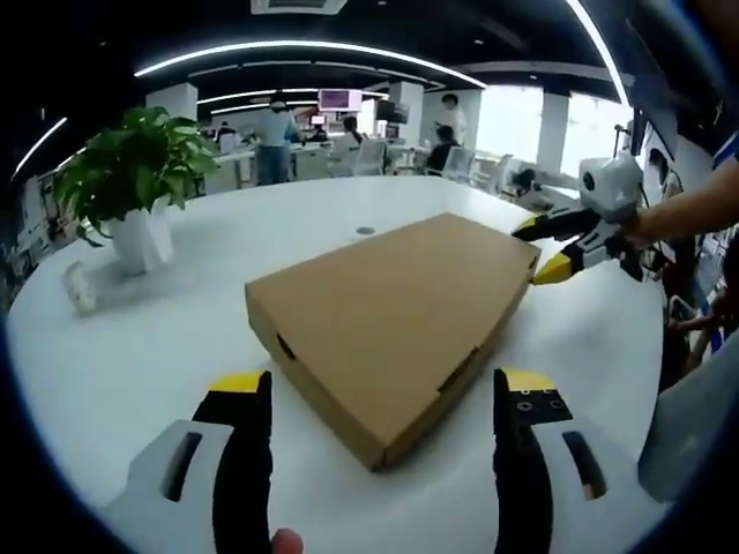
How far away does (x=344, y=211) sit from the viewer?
0.598 metres

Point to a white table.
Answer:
[139,357]

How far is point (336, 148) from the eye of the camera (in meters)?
2.624

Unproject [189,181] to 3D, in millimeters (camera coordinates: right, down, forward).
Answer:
(-394, -177, 371)

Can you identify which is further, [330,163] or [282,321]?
[330,163]

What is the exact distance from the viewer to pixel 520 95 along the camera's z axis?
3638 millimetres

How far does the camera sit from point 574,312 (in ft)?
0.975

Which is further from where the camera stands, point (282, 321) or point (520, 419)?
point (282, 321)

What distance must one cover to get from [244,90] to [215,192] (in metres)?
4.181

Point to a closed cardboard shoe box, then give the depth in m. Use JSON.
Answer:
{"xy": [387, 314], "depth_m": 0.156}

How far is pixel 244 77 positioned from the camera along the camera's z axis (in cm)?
361.4

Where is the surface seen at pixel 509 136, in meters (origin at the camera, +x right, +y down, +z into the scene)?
(2.800, -2.821, 4.205)

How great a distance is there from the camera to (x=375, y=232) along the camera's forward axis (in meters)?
0.496

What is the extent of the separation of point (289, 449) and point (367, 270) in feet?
0.529

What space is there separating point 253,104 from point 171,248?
659.2cm

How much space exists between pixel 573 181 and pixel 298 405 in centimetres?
494.5

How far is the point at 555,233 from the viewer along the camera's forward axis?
0.262 m

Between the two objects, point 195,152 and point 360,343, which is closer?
point 360,343

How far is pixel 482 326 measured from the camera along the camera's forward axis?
149mm
